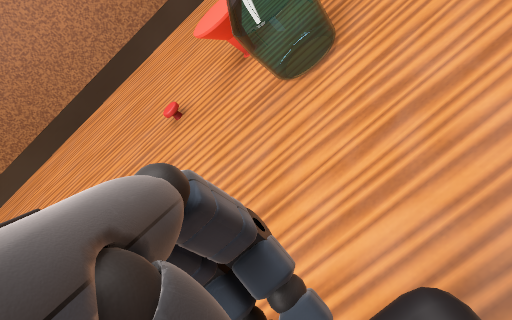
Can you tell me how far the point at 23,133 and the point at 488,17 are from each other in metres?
1.616

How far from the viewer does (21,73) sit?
4.773 feet

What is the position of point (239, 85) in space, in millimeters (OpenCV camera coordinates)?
(-26, -115, 635)

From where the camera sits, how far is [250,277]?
141 millimetres

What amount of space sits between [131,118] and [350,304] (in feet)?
2.531

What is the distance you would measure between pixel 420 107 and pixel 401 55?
8.5 centimetres

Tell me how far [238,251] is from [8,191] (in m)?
2.728

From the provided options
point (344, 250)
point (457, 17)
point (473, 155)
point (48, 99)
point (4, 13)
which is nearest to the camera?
point (473, 155)

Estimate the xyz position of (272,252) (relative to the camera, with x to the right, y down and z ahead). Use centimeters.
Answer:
(0.6, 3.2, 14.1)

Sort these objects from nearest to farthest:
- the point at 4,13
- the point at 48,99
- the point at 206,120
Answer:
the point at 206,120, the point at 4,13, the point at 48,99

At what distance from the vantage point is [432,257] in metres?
0.259

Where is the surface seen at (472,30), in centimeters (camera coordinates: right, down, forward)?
(19.1, -11.4, 36.1)

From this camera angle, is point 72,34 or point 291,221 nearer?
point 291,221

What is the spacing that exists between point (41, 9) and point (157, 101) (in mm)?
803

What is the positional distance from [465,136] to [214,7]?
1.635 ft

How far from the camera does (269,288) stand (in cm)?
14.0

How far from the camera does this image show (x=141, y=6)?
4.742 feet

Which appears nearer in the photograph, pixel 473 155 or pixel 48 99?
pixel 473 155

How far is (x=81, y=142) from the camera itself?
44.65 inches

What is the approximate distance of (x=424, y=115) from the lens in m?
0.338

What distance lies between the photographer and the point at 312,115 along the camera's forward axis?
17.66 inches

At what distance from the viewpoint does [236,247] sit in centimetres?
13.7

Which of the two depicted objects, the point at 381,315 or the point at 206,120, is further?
the point at 206,120
